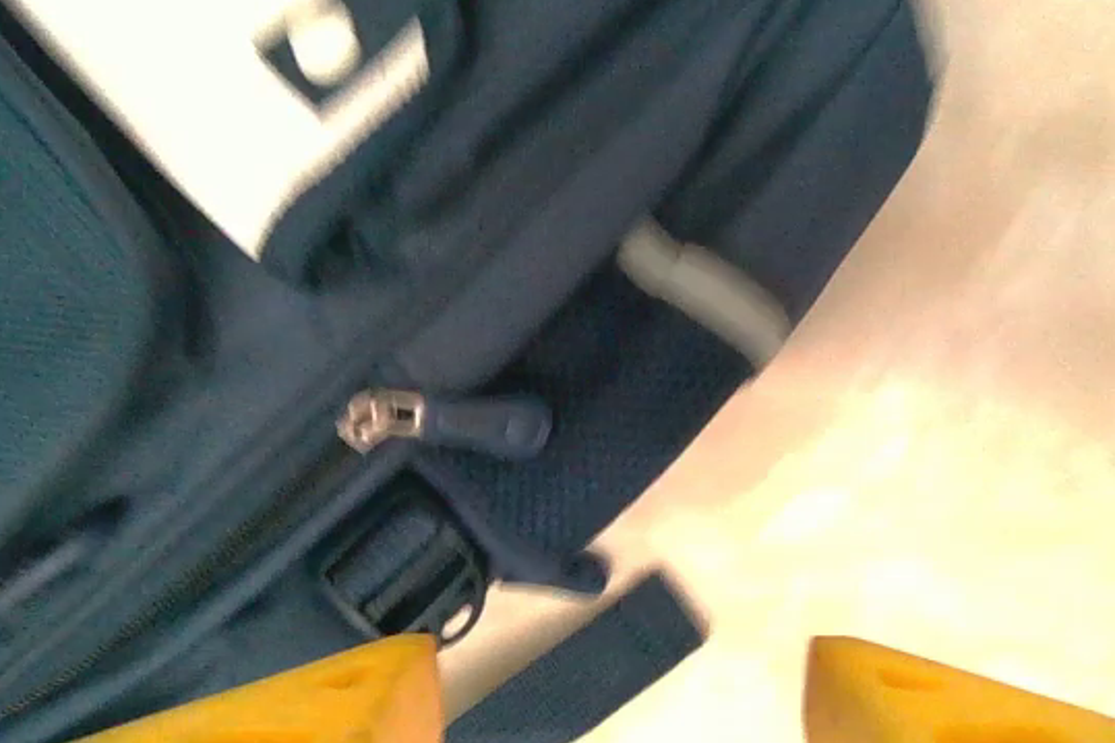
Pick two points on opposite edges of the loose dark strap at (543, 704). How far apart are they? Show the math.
Real span ≈ 2.3 cm
Edges: (519, 672), (570, 740)
Span in the image = √((570 - 519)² + (740 - 672)²) = 85 px
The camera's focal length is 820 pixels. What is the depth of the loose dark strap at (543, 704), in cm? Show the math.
Distance = focal length · real span / span in the image = 820 · 2.3 / 85 = 22.2 cm
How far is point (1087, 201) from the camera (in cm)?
25.5
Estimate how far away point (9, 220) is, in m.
0.160
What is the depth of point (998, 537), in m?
0.238
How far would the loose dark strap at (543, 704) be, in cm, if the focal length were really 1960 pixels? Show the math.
Distance = focal length · real span / span in the image = 1960 · 2.3 / 85 = 53.0 cm
